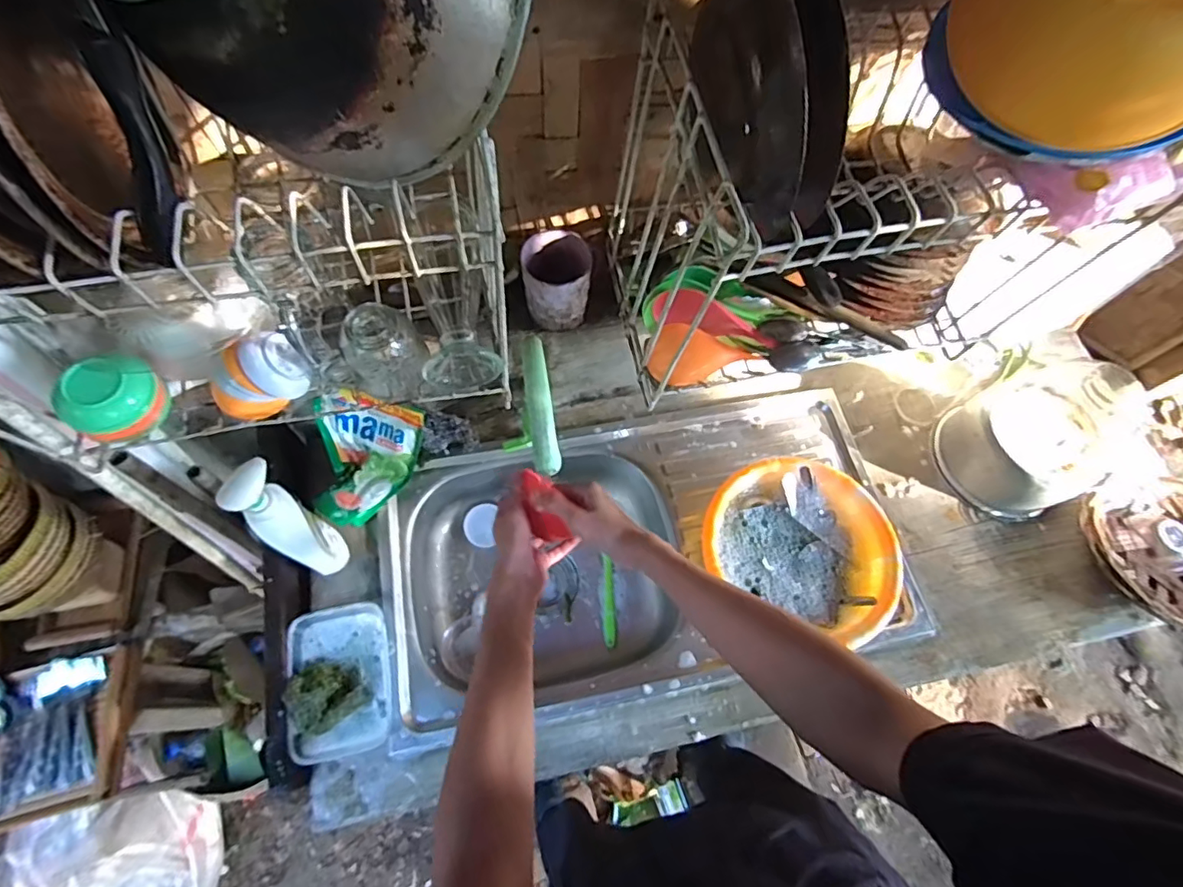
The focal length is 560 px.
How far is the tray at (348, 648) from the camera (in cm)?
71.0
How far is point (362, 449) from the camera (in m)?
0.726
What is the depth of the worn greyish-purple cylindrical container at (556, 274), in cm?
69.9
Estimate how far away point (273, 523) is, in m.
0.660
